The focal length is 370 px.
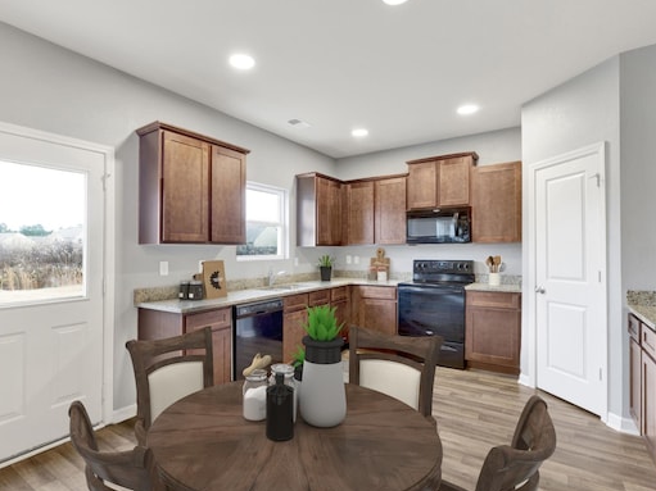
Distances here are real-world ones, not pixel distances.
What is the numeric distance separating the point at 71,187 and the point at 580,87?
162 inches

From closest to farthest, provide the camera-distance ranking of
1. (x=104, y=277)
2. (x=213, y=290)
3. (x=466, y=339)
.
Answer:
(x=104, y=277)
(x=213, y=290)
(x=466, y=339)

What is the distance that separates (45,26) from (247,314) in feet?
8.23

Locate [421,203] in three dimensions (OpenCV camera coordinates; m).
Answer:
(1.20, -0.55, 4.86)

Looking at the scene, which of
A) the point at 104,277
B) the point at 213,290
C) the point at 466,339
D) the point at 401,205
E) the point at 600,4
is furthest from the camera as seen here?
the point at 401,205

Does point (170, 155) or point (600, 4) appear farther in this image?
point (170, 155)

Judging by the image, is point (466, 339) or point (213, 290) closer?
point (213, 290)

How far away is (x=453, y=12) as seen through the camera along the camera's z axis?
2.33 m

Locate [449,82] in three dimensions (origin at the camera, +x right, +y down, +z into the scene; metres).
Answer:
(1.06, -1.43, 3.31)

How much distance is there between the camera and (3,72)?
2322 millimetres

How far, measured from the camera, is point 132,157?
10.00ft

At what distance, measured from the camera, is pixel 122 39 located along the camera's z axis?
2.53m

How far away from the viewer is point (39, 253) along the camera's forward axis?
2.50 metres

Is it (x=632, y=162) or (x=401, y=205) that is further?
(x=401, y=205)

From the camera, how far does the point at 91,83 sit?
9.12ft

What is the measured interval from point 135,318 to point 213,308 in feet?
2.20

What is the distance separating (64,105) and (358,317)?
388 cm

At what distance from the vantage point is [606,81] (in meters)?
2.98

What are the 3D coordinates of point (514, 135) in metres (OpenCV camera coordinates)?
(2.24, -1.33, 4.58)

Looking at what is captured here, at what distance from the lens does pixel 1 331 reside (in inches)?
89.7

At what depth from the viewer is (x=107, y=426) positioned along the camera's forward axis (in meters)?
2.81

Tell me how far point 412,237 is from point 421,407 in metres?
3.42

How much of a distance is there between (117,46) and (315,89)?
158 cm
